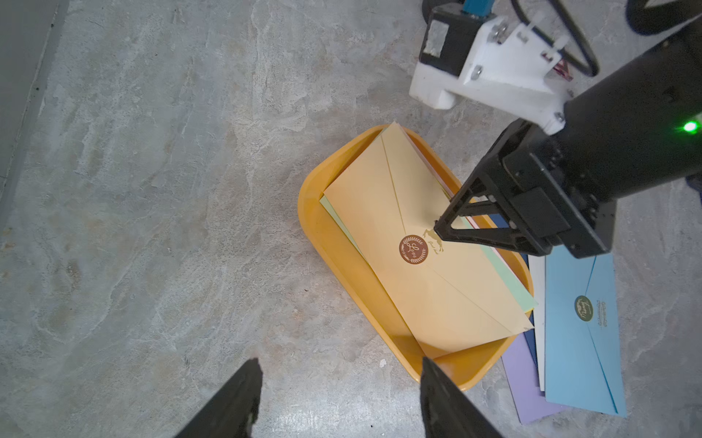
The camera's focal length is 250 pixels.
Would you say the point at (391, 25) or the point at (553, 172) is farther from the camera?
the point at (391, 25)
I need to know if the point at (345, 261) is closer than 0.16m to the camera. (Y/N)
N
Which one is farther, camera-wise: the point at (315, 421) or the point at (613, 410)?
the point at (613, 410)
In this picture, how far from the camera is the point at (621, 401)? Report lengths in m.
0.303m
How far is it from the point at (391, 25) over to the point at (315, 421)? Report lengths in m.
0.505m
